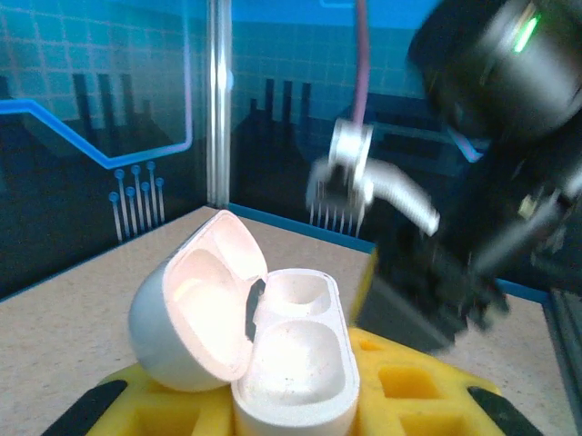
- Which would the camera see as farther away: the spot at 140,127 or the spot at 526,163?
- the spot at 140,127
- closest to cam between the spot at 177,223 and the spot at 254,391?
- the spot at 254,391
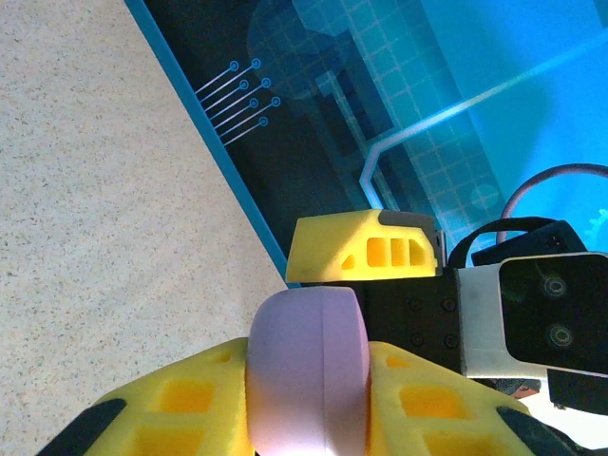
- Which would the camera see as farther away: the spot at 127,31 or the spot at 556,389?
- the spot at 127,31
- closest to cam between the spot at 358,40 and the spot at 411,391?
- the spot at 411,391
